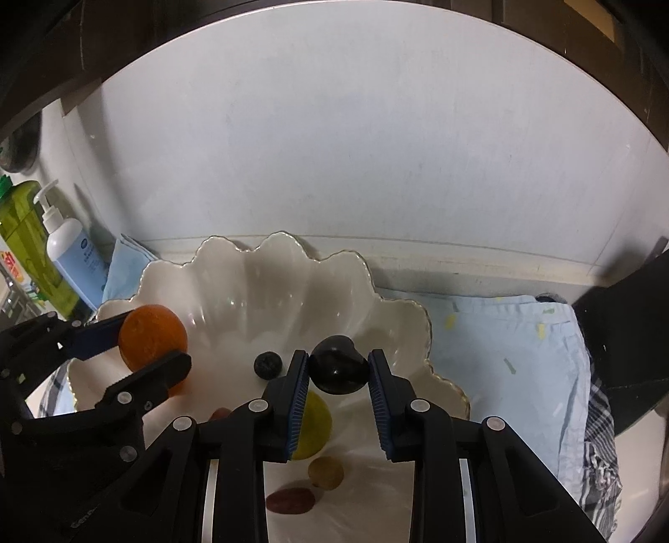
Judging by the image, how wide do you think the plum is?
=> approx. 2.6 centimeters
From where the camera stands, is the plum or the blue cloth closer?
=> the plum
